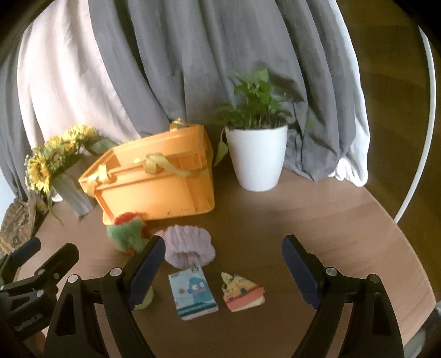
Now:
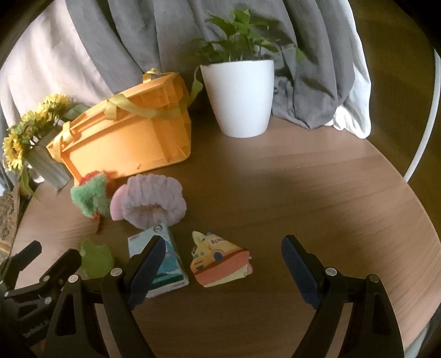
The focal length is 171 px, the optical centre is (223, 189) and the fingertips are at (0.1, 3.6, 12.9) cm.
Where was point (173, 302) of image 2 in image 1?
[205, 323]
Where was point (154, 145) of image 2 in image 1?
[185, 197]
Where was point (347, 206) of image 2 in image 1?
[342, 250]
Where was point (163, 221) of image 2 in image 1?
[197, 263]
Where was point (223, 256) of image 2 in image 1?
[247, 290]
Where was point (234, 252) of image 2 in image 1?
[254, 288]
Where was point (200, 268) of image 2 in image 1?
[231, 298]
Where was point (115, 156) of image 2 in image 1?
[147, 201]
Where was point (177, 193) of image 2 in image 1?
[208, 242]
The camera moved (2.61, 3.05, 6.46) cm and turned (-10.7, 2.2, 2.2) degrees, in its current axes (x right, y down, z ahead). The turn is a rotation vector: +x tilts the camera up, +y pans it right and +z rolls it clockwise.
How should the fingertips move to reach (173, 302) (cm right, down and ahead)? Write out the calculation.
Match in image 1: (205, 323)
Lens distortion: too large to triangulate
Depth ≈ 14.0 cm
Right of the camera ≈ -5.1 cm
Down from the camera ≈ 11.5 cm
From the fingertips = (right, down, depth) - fingertips = (-5.1, 11.5, 14.0) - (0.1, 3.6, 12.9) = (-5.2, 7.9, 1.1) cm
Between the fingers? no
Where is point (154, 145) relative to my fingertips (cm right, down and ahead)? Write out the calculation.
Match in image 1: (185, 197)
Lens distortion: too large to triangulate
Depth ≈ 26.4 cm
Right of the camera ≈ -11.6 cm
Down from the camera ≈ -7.4 cm
From the fingertips = (right, down, depth) - fingertips = (-11.6, -7.4, 26.4) - (0.1, 3.6, 12.9) = (-11.7, -11.0, 13.5) cm
Between the fingers? no
